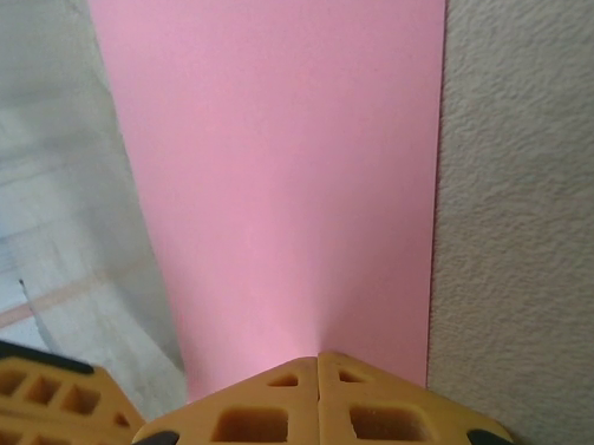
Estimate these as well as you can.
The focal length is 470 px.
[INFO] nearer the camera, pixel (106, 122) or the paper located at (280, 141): The paper located at (280, 141).
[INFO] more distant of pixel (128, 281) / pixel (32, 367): Pixel (128, 281).
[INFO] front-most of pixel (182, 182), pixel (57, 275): Pixel (182, 182).
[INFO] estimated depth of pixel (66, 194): 22.2 centimeters.
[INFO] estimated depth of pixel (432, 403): 7.1 centimeters.
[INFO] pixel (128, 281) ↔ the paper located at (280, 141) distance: 13.7 centimeters.
